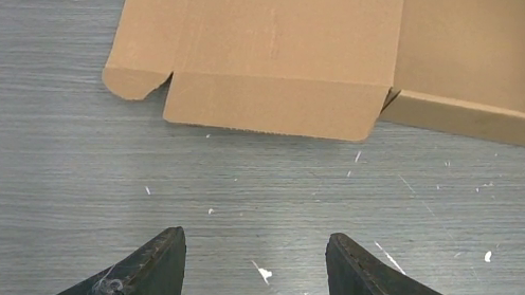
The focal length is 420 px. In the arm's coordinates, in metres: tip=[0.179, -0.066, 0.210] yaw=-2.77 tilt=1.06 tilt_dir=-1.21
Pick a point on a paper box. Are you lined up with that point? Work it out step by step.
Paper box: pixel (291, 33)
Going straight down, the gripper lands at: (249, 250)
Gap right in the image ~ 0.030 m
Gap up in the image ~ 0.163 m
Image right, in the arm's axes = (cos(yaw), sin(yaw)) = (cos(-2.77), sin(-2.77)) = (-0.932, -0.363)
Image up, in the arm's axes = (-sin(yaw), cos(yaw)) = (0.363, -0.932)
Move = gap right * image right + gap up * image up = 0.030 * (-0.932, -0.363) + 0.163 * (0.363, -0.932) = (0.031, -0.163) m
New position = tip + move = (0.179, -0.066) + (0.031, -0.163) = (0.210, -0.229) m
Distance to move = sqrt(0.031**2 + (-0.163)**2) = 0.166 m
Lined up (within 0.02 m)? 0.166 >= 0.02, so no
